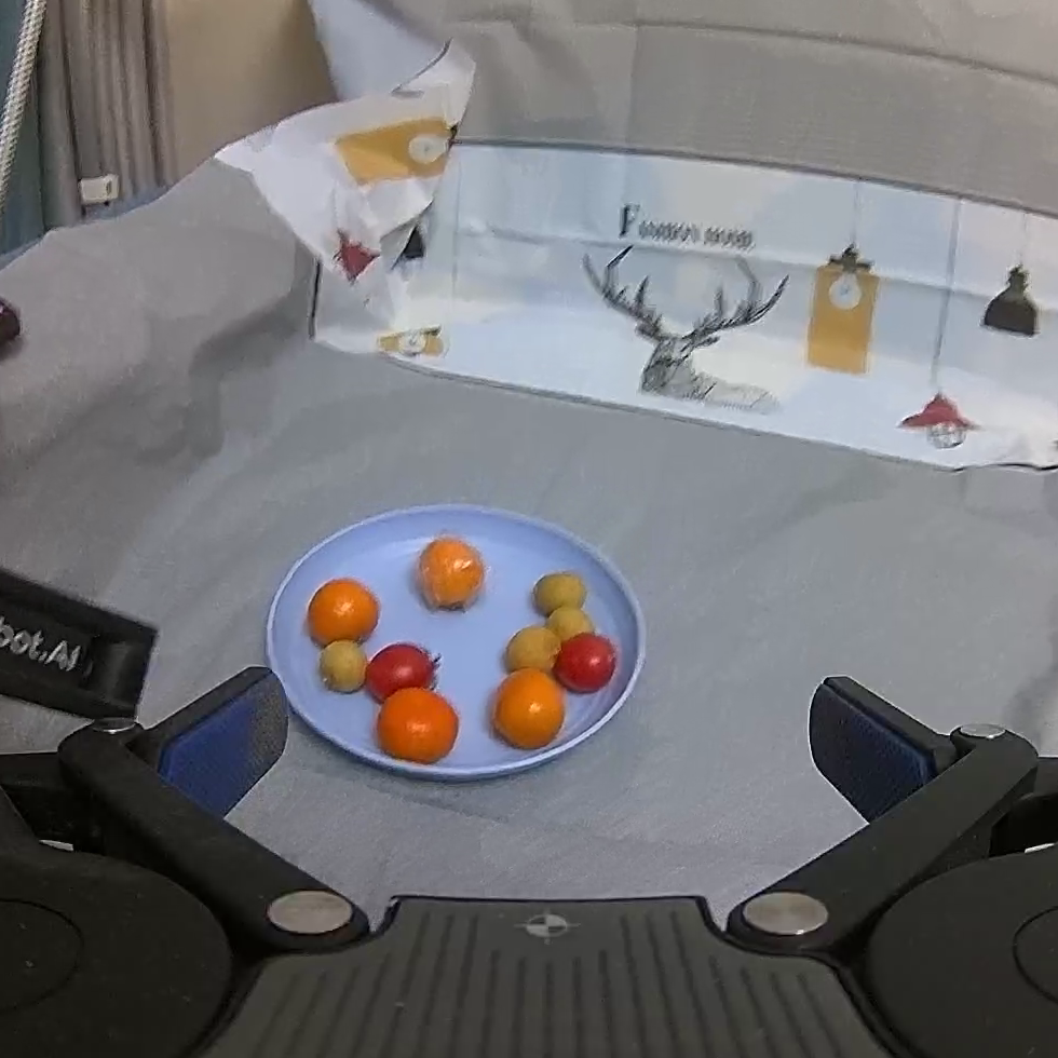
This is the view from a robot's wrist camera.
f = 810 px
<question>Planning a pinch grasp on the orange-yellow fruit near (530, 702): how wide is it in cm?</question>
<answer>3.4</answer>
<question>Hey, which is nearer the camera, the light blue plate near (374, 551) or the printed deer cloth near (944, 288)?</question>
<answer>light blue plate</answer>
